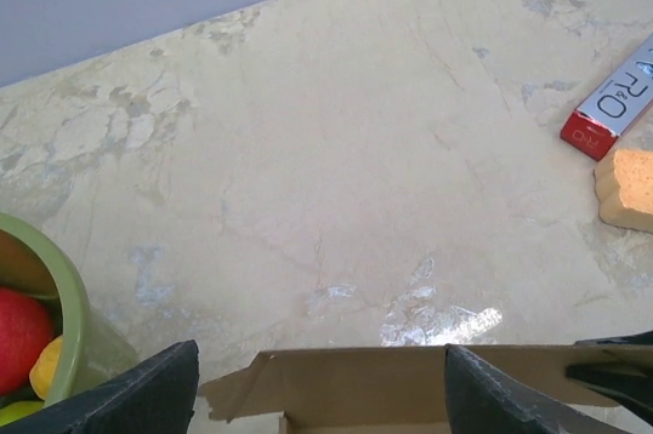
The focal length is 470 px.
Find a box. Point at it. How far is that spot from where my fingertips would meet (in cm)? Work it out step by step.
Where the fingertips would meet: pixel (318, 353), depth ≈ 14.8 cm
Box: pixel (595, 126), depth ≈ 44.2 cm
Forward = object depth - fingertip depth = 44.2 - 14.8 = 29.4 cm
Right of the fingertips ≈ 24.4 cm
Down from the fingertips ≈ -16.5 cm
Distance = sqrt(forward^2 + right^2 + down^2) = sqrt(29.4^2 + 24.4^2 + (-16.5)^2) = 41.6 cm
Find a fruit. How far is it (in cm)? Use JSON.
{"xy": [1, 329], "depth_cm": 28.7}
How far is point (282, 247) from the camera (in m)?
0.419
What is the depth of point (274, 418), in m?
0.363
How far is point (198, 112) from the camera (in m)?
0.472
